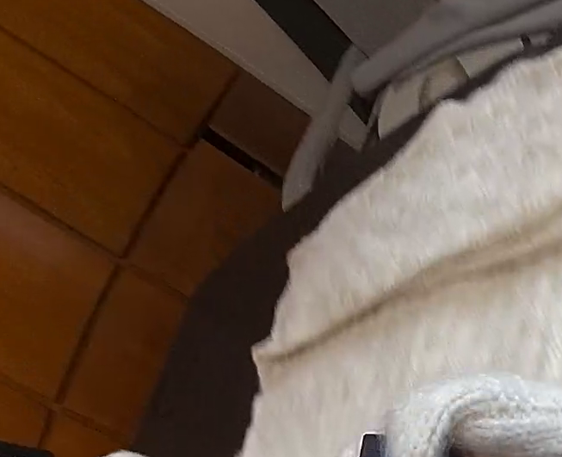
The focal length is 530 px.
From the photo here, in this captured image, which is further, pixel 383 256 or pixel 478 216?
pixel 383 256

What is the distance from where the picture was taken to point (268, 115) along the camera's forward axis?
1.661 m

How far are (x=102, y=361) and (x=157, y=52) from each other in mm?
925

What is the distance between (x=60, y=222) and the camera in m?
1.230

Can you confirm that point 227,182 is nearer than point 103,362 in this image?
No

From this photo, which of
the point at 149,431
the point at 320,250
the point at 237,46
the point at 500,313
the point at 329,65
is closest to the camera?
the point at 500,313

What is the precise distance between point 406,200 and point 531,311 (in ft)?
0.519

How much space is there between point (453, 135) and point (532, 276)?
0.627 ft

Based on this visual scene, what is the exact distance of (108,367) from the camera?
45.31 inches

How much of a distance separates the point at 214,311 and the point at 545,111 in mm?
685

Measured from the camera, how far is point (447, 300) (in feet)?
1.021

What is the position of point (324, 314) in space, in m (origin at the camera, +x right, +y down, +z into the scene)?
(0.034, 0.069, 0.422)

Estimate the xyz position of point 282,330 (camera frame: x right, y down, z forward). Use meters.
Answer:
(0.001, 0.094, 0.487)

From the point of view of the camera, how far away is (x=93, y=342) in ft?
3.796

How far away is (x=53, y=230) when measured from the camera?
1.214 meters

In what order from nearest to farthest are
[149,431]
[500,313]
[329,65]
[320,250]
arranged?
[500,313], [320,250], [149,431], [329,65]

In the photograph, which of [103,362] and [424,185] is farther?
[103,362]

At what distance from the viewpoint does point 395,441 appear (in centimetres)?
10.9

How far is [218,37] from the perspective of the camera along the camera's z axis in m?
1.650

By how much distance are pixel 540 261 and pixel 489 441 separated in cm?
17.4

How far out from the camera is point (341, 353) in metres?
0.395

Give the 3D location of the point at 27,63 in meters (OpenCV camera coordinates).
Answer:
(-0.737, -0.478, 1.329)

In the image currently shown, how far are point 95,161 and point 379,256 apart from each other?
112.9 centimetres
